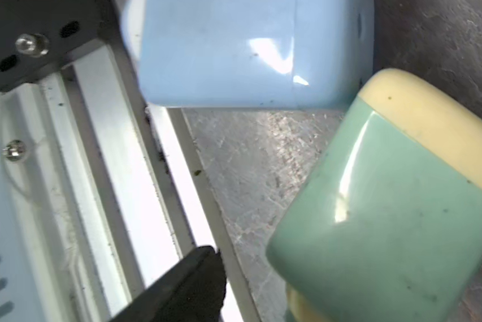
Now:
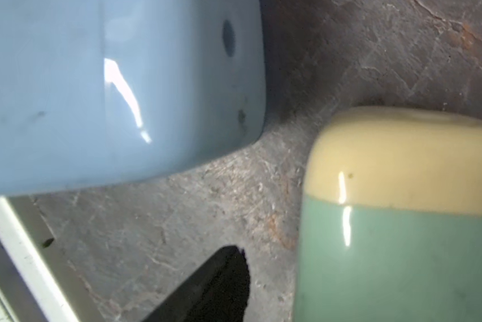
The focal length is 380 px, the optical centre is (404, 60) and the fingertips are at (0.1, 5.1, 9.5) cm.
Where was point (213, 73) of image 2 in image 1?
[351, 47]
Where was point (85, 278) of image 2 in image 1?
[220, 202]
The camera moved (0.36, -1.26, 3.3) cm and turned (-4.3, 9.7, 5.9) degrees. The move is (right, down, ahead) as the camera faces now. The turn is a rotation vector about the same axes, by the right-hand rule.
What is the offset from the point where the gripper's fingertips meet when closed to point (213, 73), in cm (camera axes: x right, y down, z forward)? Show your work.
Match in image 1: (351, 47)
Lens distortion: small
Without the rotation = (351, 47) rotated by (4.3, -9.7, -5.9) degrees = (280, 26)
Disparity in x = 280 - 213 = 67 px
Pixels from centre = 280 - 404 = -124 px
Depth = (focal length × move right - pixels from centre × move ahead) / disparity = (380 × 0.36 - (-124) × 3.3) / 67 = (136.8 - (-409.2)) / 67 = 546 / 67 = 8.1 cm
Right of the camera = (x - centre x) × depth / focal length = (213 - 404) × 8.1 / 380 = -4.1 cm
Down from the camera = (y - centre y) × depth / focal length = (73 - 60) × 8.1 / 380 = 0.3 cm
From the fingertips = (right, down, depth) - fingertips = (-4.1, 0.3, 8.1) - (0.1, 5.1, 9.5) = (-4.2, -4.8, -1.4) cm
Between the fingers? no
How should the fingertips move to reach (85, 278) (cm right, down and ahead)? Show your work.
Match in image 1: (220, 202)
Lens distortion: small
Without the rotation = (220, 202) rotated by (4.3, -9.7, -5.9) degrees = (156, 205)
Disparity in y = 205 - 278 = -73 px
Pixels from centre = 205 - 60 = 145 px
Depth = (focal length × move down - pixels from centre × move ahead) / disparity = (380 × (-1.26) - 145 × 3.3) / (-73) = (-478.8 - 478.5) / (-73) = -957.3 / (-73) = 13.1 cm
Right of the camera ≈ -11.0 cm
Down from the camera ≈ 7.0 cm
From the fingertips = (right, down, depth) - fingertips = (-11.0, 7.0, 13.1) - (0.1, 5.1, 9.5) = (-11.1, 1.9, 3.6) cm
Between the fingers? no
